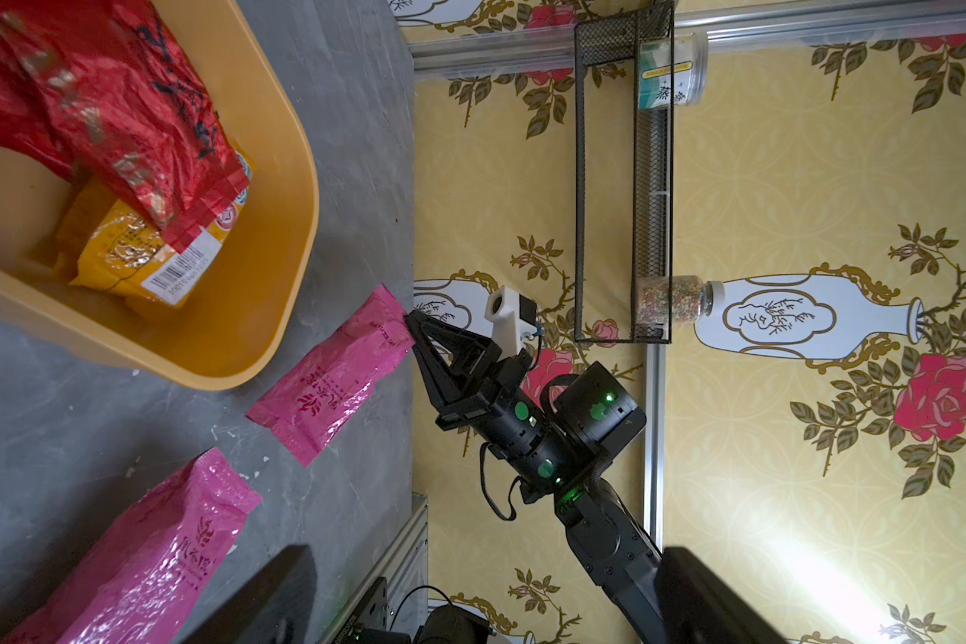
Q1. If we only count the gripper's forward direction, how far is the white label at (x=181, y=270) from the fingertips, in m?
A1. 0.137

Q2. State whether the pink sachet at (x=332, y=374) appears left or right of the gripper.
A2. left

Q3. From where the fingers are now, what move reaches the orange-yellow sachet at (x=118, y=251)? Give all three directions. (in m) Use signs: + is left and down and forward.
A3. 0.164, -0.042, 0.116

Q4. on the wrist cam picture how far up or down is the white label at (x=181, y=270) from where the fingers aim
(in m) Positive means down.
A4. -0.028

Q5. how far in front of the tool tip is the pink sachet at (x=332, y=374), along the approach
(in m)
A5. 0.186

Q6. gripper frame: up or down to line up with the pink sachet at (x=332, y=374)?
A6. down

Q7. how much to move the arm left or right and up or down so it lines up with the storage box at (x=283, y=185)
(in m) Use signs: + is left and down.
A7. 0.125, -0.059

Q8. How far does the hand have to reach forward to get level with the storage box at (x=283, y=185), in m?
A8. 0.206

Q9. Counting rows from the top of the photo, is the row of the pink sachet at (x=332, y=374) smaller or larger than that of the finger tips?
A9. smaller

